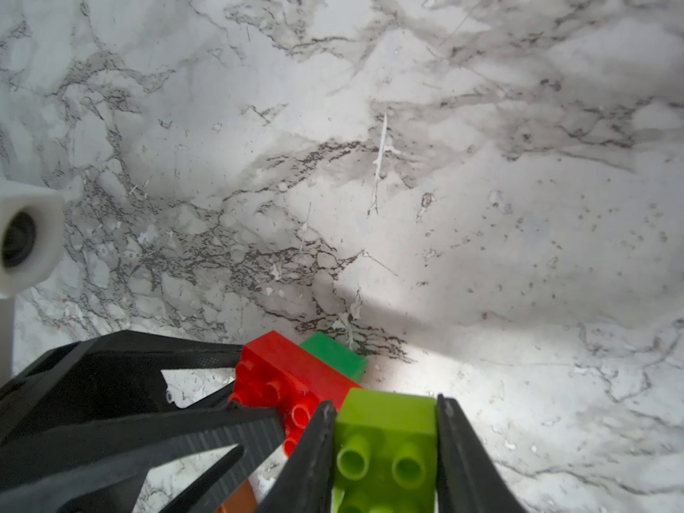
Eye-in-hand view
Q1. How far off is the lime green brick seen at 384,424 from whoever took this picture? Use a full sentence.
A1. The lime green brick seen at 384,424 is at a depth of 3.0 inches.

